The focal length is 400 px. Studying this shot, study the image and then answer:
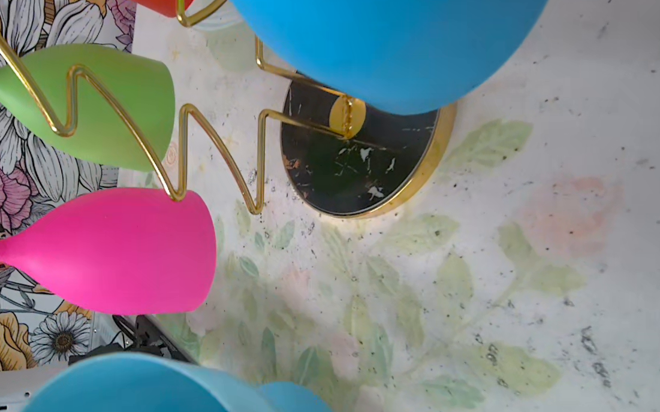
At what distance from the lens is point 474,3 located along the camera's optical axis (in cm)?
12.7

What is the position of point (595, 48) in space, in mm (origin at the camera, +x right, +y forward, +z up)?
(142, 274, 80)

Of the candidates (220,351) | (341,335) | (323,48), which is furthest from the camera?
(220,351)

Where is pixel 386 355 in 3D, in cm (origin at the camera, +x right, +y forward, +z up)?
(4.3, 33.6, -11.6)

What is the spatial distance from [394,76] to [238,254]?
353 mm

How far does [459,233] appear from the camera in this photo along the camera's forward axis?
0.309 meters

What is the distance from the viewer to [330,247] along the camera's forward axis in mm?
376

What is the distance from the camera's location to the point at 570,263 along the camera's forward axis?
270 mm

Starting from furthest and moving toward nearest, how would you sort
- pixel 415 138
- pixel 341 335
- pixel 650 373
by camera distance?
pixel 341 335, pixel 415 138, pixel 650 373

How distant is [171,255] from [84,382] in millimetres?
135

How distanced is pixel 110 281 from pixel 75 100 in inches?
3.80

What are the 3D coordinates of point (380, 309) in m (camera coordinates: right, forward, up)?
(0.038, 0.342, -0.082)

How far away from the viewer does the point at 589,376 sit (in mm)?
260

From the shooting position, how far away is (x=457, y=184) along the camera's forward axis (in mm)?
312

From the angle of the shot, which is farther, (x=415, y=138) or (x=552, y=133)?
(x=415, y=138)

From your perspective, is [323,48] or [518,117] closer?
[323,48]

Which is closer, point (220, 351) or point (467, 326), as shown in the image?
point (467, 326)

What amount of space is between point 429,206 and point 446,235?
2.4cm

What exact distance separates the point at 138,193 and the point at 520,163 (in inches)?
9.52

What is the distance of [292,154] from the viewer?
38.3 cm

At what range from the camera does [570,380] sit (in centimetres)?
26.5

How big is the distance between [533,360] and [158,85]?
0.303m

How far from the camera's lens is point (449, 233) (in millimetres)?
313
